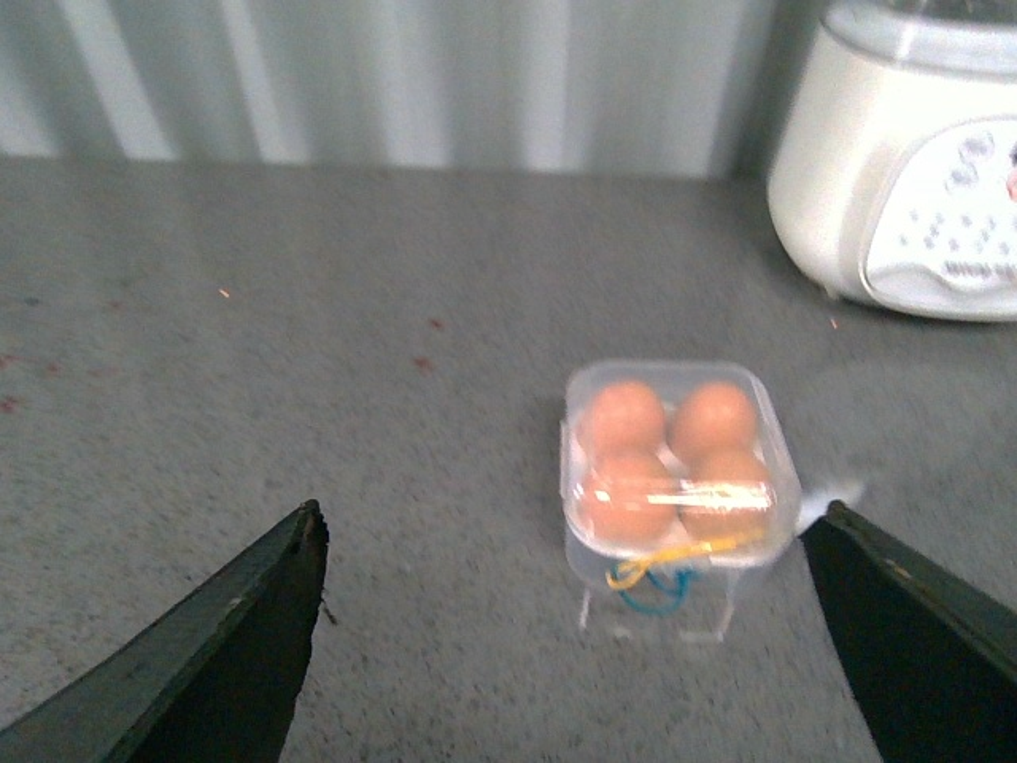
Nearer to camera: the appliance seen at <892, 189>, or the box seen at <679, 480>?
the box

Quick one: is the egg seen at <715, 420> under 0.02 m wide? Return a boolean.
false

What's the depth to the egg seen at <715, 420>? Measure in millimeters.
294 mm

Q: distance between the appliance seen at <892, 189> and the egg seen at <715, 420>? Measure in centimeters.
21.8 cm

